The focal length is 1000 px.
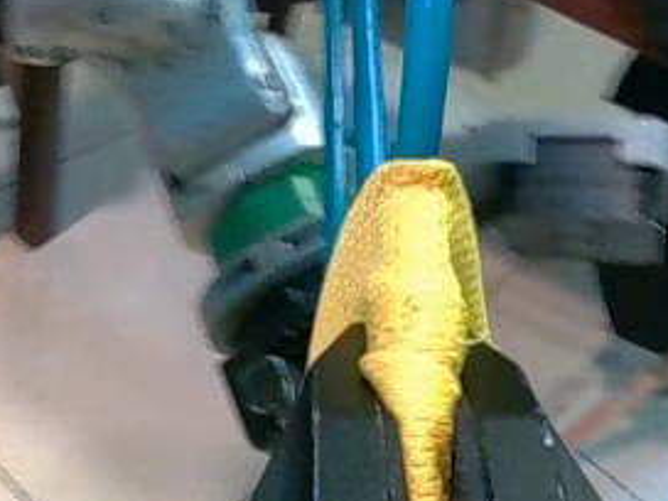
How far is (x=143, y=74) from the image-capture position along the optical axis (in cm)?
31.7

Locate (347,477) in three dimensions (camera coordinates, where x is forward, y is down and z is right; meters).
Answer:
(0.077, 0.017, 0.001)

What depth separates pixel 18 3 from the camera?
291 mm

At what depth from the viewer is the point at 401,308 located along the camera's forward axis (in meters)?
0.096

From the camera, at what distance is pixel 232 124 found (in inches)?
12.51

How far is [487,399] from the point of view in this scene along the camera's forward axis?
0.087m

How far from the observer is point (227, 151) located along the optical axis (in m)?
0.320

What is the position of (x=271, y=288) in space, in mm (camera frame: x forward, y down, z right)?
(306, 11, -19)

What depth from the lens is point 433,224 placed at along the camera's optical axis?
0.105 m

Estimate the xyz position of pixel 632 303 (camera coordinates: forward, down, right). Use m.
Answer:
(0.911, 0.047, 0.272)

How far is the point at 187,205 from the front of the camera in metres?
0.332

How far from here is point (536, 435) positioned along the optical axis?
3.27 inches

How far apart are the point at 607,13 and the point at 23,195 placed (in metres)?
0.661
